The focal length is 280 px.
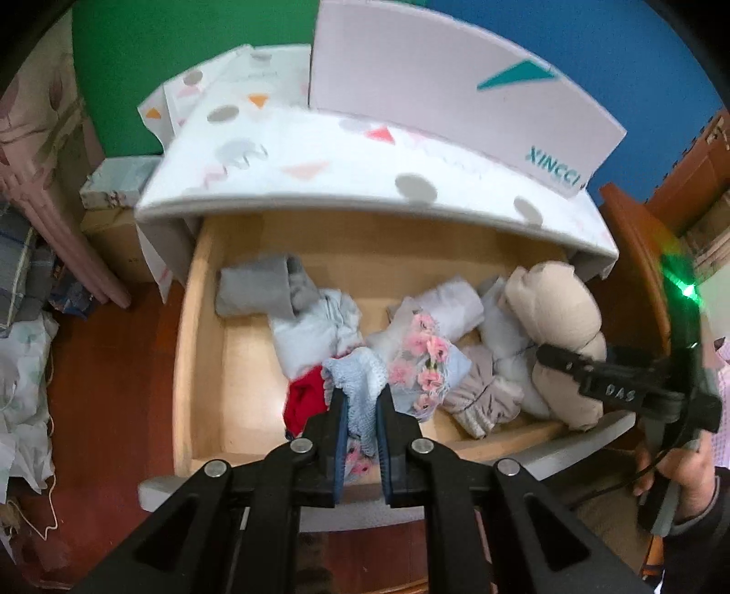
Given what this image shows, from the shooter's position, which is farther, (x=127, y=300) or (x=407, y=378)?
(x=127, y=300)

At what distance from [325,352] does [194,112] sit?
28.0 cm

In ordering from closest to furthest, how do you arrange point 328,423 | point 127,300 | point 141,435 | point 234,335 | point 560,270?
point 328,423
point 560,270
point 234,335
point 141,435
point 127,300

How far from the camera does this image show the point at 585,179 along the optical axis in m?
0.21

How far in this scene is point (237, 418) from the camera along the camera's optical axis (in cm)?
23.9

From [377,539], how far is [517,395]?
0.48m

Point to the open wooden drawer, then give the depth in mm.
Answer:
[200,329], 202 mm

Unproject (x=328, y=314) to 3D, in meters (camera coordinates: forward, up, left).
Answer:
(0.255, 0.000, 0.029)

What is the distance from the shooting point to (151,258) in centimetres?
22.6

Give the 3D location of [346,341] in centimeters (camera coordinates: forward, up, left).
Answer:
(24.8, -2.4, 1.2)

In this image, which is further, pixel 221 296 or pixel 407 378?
pixel 221 296

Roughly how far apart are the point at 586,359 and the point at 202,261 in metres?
0.33

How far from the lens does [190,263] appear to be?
23.3 centimetres

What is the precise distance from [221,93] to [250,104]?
0.06 metres

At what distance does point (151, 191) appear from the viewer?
0.506 feet

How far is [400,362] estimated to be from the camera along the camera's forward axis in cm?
13.7

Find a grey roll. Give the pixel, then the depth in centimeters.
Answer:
[259,292], 22.8 centimeters

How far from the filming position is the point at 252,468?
7.2 centimetres

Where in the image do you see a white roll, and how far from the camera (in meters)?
(451, 311), 0.269 meters

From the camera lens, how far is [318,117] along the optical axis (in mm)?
209
